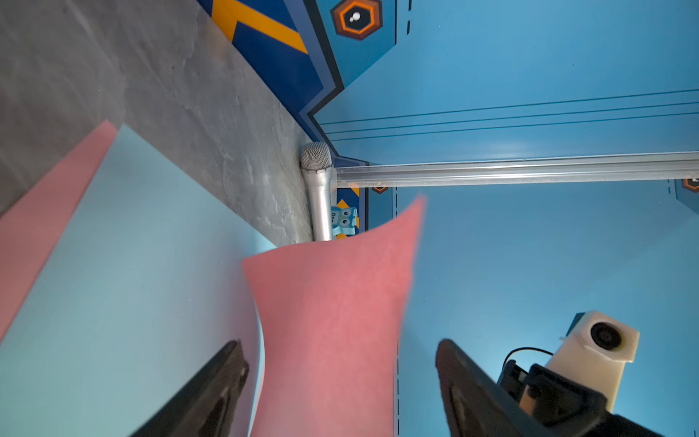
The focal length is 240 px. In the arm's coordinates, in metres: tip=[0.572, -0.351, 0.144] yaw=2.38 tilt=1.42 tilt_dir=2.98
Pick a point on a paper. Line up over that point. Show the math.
Paper: at (139, 299)
Where the gripper would land: (98, 335)
Error right in the image ≈ 0.018 m
Error up in the image ≈ 0.013 m
Image right, in the arm's axes = (cos(yaw), sin(yaw)) = (cos(2.38), sin(2.38)) = (-0.724, 0.690)
Image up, in the arm's axes = (-sin(yaw), cos(yaw)) = (-0.690, -0.724)
Move = error right × image right + error up × image up = 0.018 × (-0.724, 0.690) + 0.013 × (-0.690, -0.724) = (-0.022, 0.003) m
New position = tip + move = (0.572, -0.351) + (-0.022, 0.003) = (0.550, -0.348) m
Length of the move = √((-0.022)² + 0.003²) = 0.022 m
Lined up before the move (within 0.02 m)? 0.022 ≥ 0.02, so no
